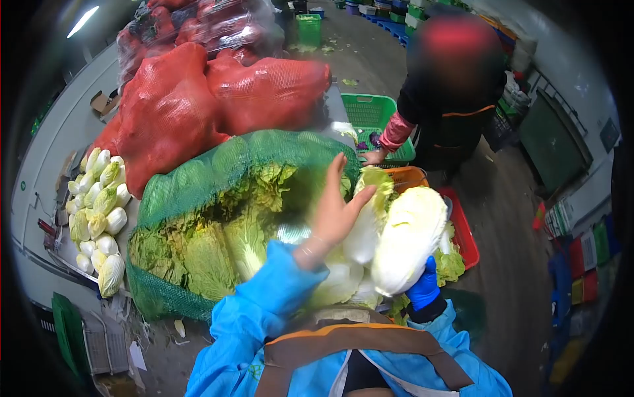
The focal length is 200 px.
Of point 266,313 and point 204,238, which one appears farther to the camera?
point 204,238

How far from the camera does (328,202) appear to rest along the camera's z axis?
11.46 inches

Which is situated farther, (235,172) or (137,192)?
(137,192)

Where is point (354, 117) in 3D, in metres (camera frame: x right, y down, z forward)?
(0.275, -0.590, 1.472)

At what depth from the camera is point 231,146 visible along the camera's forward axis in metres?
0.543

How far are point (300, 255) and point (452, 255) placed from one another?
76.0 centimetres

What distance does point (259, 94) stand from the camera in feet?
2.043

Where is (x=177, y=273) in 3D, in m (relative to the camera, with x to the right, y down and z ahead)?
(-0.342, 0.193, 0.378)

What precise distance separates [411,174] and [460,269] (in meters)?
0.540

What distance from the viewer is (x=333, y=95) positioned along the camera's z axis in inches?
35.60

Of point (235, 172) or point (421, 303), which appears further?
point (235, 172)

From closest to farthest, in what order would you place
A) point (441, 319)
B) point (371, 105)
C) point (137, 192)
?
point (441, 319)
point (137, 192)
point (371, 105)

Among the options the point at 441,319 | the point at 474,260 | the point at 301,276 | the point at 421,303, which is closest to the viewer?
the point at 301,276

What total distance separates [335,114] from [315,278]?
30.46 inches

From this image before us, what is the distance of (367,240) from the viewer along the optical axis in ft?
1.308

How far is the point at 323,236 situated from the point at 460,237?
1.436 metres

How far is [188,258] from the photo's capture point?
15.65 inches

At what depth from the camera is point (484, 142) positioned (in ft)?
6.640

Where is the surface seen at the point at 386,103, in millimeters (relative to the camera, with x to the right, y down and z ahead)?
(502, -672, 1333)

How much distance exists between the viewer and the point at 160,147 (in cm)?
47.4

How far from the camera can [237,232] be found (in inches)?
20.11

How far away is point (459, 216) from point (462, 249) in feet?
0.817

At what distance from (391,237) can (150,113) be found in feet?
2.287
